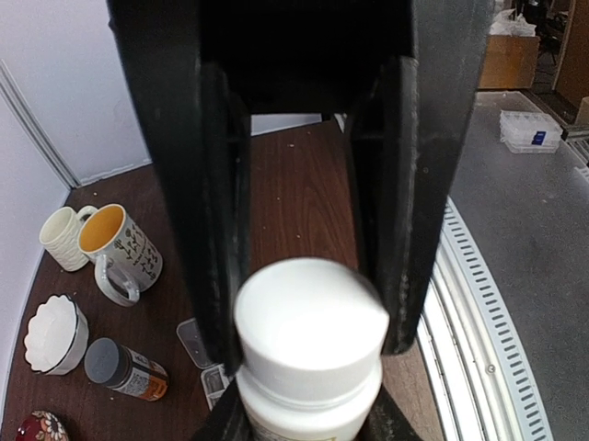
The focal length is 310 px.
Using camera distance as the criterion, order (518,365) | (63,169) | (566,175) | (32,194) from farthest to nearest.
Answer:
1. (63,169)
2. (32,194)
3. (566,175)
4. (518,365)

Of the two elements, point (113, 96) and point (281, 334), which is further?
point (113, 96)

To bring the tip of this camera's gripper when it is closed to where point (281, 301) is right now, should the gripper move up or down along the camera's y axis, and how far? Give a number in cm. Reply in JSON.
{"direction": "up", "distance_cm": 4.0}

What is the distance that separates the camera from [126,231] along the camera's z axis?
36.7cm

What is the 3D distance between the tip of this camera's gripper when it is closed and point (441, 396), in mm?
281

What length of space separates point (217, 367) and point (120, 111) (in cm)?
60.7

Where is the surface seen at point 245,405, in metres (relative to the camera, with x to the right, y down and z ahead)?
(-0.013, 0.039, 0.061)

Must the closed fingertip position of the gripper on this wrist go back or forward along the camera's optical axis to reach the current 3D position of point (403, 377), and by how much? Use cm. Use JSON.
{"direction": "forward", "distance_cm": 21.8}

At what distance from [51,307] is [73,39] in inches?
21.15

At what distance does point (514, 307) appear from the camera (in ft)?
1.08

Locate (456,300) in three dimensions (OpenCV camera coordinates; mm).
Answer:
(194, 90, 355)

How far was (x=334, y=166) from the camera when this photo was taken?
543 millimetres

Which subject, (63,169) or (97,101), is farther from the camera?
(63,169)

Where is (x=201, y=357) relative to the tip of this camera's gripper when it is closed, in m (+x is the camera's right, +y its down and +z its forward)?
(-0.121, 0.098, 0.238)

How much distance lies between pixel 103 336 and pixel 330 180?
45.4 centimetres

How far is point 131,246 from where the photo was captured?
378mm

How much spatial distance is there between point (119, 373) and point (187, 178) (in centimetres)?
30.8

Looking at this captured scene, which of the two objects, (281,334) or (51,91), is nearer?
(281,334)

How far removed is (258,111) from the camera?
0.328ft

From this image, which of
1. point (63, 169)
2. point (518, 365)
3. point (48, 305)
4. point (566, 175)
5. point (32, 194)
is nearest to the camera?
point (518, 365)

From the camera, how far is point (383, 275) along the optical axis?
0.187ft

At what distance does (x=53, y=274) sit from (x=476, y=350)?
2.426ft

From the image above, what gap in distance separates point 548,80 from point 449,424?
3.28 m

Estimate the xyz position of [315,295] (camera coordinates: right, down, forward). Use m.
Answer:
(0.002, 0.012, 0.057)

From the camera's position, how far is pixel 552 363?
27.3 centimetres

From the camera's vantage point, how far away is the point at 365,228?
78 mm

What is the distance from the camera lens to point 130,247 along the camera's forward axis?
14.81 inches
